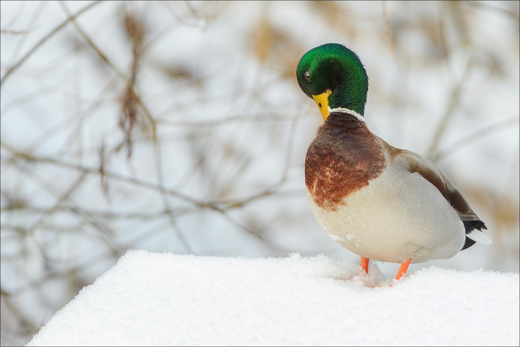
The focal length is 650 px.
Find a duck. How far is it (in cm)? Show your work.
Pixel: (375, 176)
Edge pixels: (300, 60), (429, 259)
Apparent size = √((429 − 300)² + (259 − 60)²) = 237 px
Physical size ≈ 29.0 cm
Depth = focal length × physical size ÷ apparent size = 650 × 29.0 ÷ 237 = 79.5 cm
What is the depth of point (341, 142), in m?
0.782
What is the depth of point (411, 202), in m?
0.774
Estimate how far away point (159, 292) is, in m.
0.803
